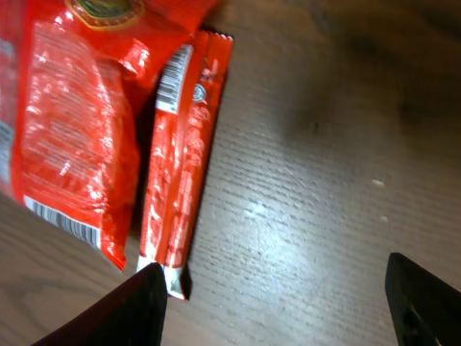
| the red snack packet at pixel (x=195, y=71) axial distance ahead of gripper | 7.9 centimetres |
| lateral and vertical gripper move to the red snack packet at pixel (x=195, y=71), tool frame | 3.4 centimetres to the left / 5.3 centimetres up |
